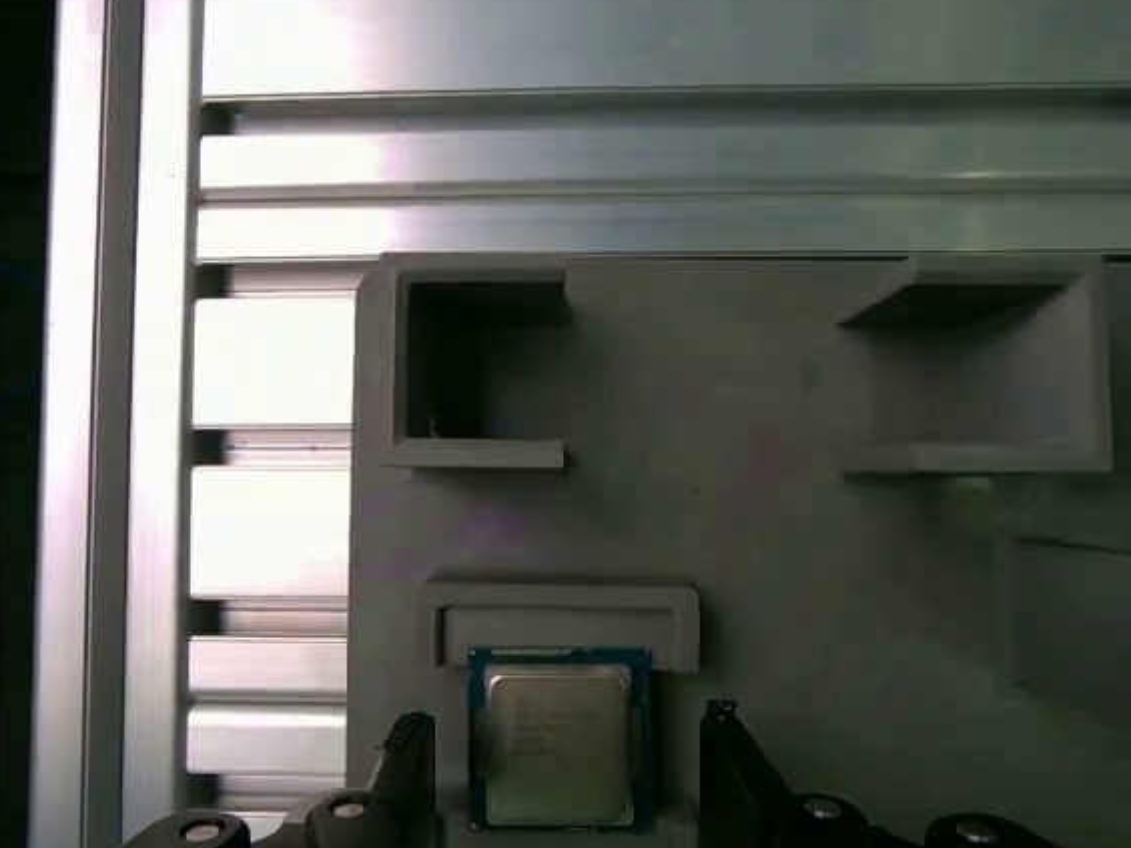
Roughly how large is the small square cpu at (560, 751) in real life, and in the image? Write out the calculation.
Actual size ≈ 3.5 cm
Edge pixels: (560, 650), (560, 828)
Apparent size = 828 − 650 = 178 px
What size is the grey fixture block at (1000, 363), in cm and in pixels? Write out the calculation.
Actual size ≈ 4.6 cm
Edge pixels: (870, 367), (1105, 360)
Apparent size = √((1105 − 870)² + (367 − 360)²) = 235 px
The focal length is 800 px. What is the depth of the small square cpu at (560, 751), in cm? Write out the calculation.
Depth = focal length × actual size ÷ apparent size = 800 × 3.5 ÷ 178 = 15.7 cm
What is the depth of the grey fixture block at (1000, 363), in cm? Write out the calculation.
Depth = focal length × actual size ÷ apparent size = 800 × 4.6 ÷ 235 = 15.7 cm
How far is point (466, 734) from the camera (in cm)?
17.1
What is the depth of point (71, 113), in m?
0.193
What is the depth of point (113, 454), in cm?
19.0
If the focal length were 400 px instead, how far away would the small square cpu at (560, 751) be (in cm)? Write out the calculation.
Depth = focal length × actual size ÷ apparent size = 400 × 3.5 ÷ 178 = 7.9 cm
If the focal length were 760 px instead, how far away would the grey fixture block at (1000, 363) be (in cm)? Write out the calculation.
Depth = focal length × actual size ÷ apparent size = 760 × 4.6 ÷ 235 = 14.9 cm
